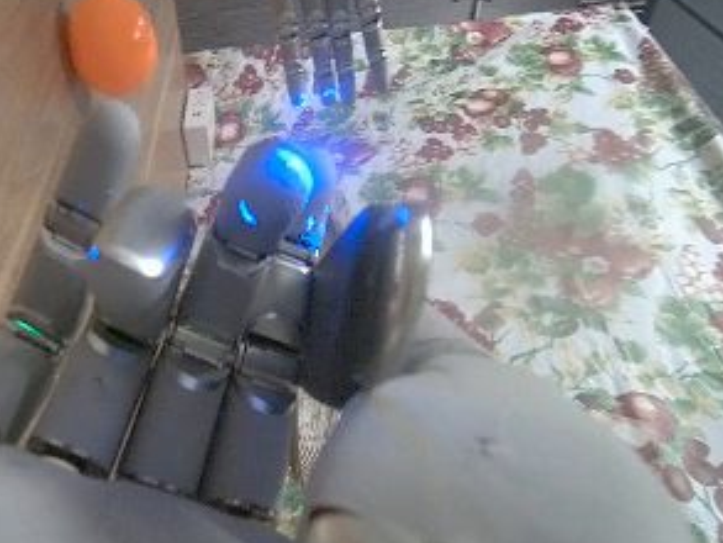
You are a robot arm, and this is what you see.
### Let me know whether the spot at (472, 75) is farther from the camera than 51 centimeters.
Yes

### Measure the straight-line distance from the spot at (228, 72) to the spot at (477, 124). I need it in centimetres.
49.5

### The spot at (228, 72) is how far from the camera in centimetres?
114.5

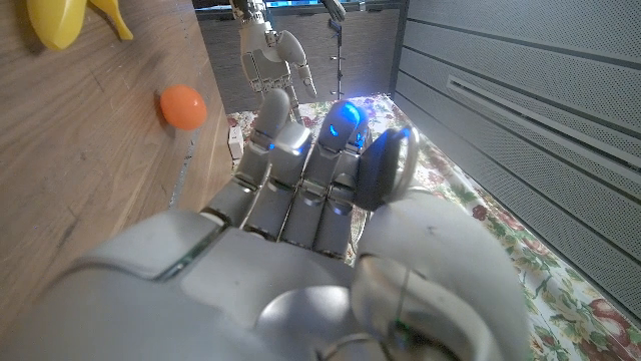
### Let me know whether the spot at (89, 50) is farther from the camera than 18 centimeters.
Yes

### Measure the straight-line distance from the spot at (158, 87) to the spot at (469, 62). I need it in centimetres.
170.7

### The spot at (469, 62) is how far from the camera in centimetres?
144.2

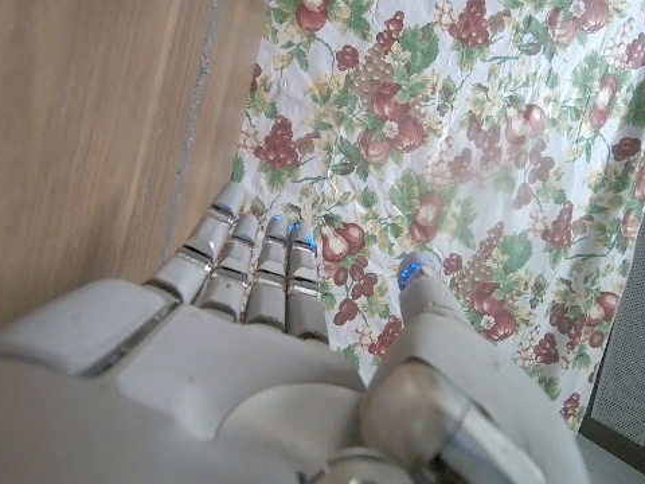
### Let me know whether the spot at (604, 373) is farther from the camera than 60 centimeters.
Yes

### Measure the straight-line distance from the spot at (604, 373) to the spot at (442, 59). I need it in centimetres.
137.6

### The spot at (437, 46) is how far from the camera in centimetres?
58.5

